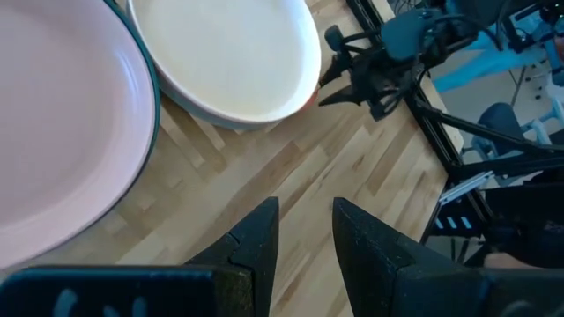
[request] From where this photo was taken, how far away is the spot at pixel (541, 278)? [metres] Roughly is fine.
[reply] about 0.04 metres
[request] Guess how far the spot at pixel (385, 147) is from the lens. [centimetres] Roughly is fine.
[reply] about 69 centimetres
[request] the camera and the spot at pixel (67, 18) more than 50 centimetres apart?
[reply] no
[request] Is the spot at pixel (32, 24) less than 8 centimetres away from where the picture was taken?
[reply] no
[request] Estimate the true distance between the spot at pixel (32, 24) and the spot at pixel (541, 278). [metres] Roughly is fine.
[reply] about 0.27 metres
